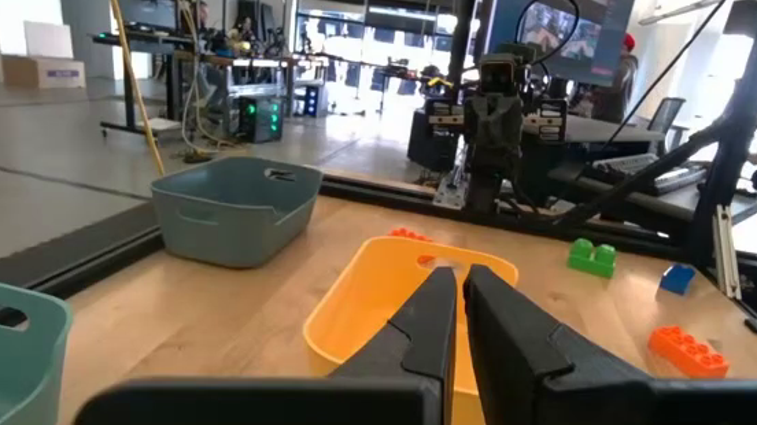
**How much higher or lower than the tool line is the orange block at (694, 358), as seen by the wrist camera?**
Jog 22.1 cm down.

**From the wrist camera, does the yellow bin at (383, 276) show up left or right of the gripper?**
I'd say left.

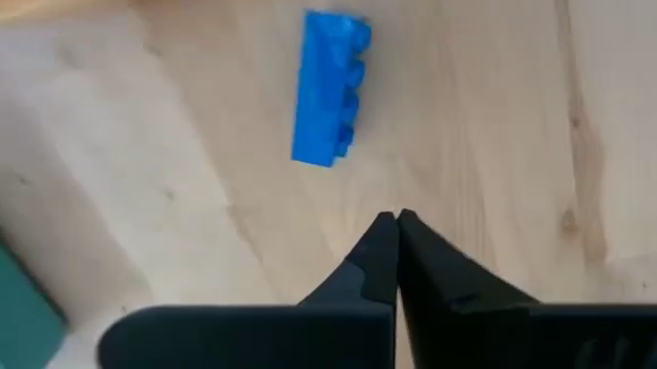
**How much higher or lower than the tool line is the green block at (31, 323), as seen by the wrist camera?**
Jog 13.2 cm down.

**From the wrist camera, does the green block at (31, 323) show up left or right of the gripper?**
I'd say left.

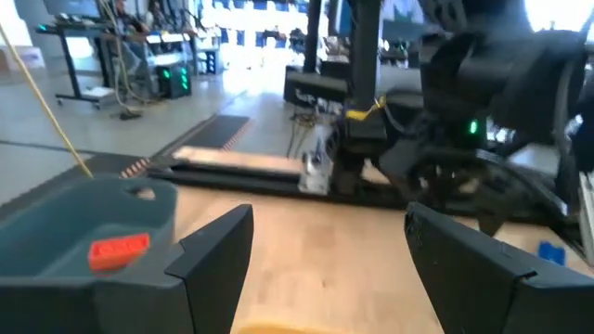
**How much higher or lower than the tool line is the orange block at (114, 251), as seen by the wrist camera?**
Jog 16.1 cm down.

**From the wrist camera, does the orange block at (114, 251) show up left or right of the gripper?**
I'd say left.

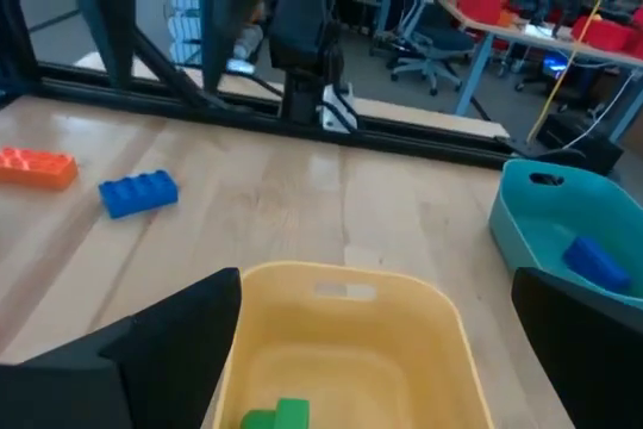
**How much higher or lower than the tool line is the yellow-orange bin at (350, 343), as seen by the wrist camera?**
Jog 12.7 cm down.

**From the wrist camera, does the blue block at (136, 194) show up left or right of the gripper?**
I'd say left.

